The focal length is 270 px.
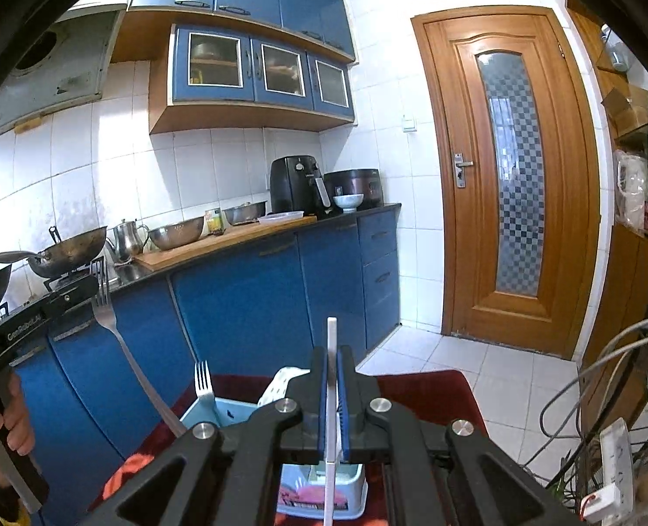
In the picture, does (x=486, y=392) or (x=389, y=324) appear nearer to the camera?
(x=486, y=392)

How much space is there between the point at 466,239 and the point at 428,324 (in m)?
0.620

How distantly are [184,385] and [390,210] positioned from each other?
1324mm

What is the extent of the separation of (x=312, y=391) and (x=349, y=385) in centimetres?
1.3

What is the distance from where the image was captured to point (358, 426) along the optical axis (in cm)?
6.5

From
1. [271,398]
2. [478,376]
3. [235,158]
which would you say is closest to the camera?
[271,398]

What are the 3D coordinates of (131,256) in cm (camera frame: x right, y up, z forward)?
(-74.7, 4.3, 84.7)

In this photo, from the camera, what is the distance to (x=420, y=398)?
0.402m

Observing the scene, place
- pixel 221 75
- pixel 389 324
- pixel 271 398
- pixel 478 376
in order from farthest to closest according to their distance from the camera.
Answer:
pixel 389 324 → pixel 478 376 → pixel 221 75 → pixel 271 398

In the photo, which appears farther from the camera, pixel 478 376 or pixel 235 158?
pixel 235 158

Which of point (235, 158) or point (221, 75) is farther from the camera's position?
point (235, 158)

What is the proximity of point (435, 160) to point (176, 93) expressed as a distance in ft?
4.213

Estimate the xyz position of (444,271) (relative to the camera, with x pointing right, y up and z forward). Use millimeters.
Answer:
(698, -37, 1440)

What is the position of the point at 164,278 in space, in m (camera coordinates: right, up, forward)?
(-0.421, -0.032, 0.616)

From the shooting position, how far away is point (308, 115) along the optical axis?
4.207 feet

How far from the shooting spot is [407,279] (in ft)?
5.348

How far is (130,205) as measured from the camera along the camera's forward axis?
0.915 m

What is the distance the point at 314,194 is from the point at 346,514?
121.8cm

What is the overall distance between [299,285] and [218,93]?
0.845 meters

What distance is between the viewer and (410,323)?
1.698 metres

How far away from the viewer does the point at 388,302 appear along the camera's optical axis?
1.573m

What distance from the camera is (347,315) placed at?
4.122 ft

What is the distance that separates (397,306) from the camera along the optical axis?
1.674 metres
